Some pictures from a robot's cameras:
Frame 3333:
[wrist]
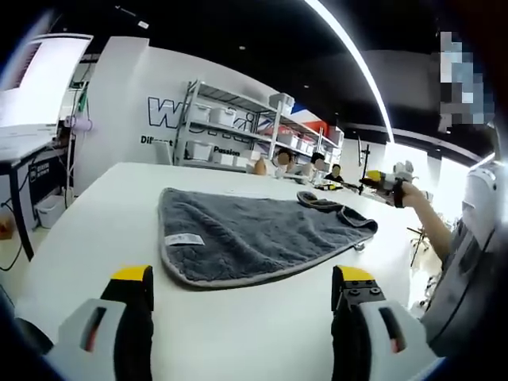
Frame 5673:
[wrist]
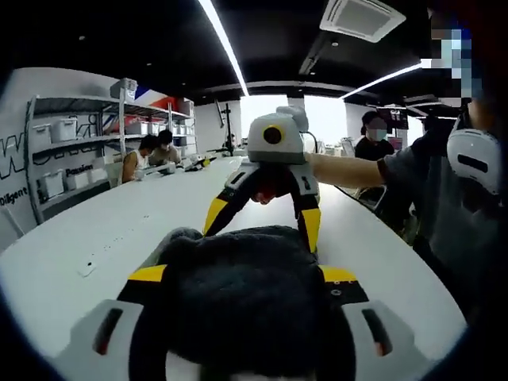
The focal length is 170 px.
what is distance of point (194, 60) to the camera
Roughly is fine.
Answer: around 9 ft
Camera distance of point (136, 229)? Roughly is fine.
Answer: around 1 ft
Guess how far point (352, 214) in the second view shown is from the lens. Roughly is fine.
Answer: around 1 ft
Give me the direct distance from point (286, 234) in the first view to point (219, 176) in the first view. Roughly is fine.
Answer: around 2 ft
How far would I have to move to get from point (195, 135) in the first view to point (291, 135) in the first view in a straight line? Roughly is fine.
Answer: around 6 ft
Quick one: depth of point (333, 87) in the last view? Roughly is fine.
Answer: around 13 ft
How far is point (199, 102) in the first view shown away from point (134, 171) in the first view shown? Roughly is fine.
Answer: around 7 ft
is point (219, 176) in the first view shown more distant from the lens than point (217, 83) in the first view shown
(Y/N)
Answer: N
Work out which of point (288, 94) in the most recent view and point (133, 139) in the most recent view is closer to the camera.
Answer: point (133, 139) in the most recent view
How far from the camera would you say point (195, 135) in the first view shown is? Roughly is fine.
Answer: around 8 ft
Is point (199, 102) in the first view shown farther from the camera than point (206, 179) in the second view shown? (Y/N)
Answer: Y
